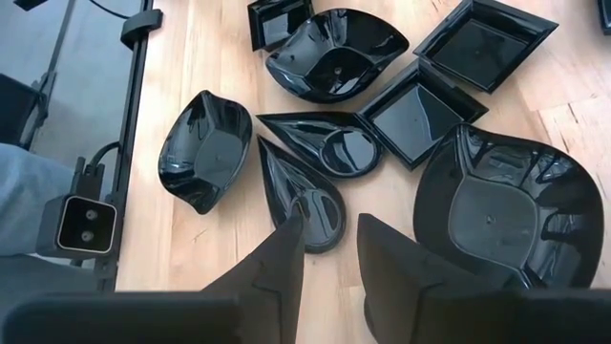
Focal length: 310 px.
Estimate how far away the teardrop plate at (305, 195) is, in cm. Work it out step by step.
Physical span: about 4.4 cm
Opposite edges: (273, 220), (313, 172)
Span in the image = sqrt((313 - 273)^2 + (220 - 172)^2) = 62 px
Distance from the camera = focal length * physical span / span in the image = 310 * 4.4 / 62 = 22.0 cm
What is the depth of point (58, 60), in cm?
210.5
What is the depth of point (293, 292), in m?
0.07
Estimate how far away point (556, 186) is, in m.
0.16
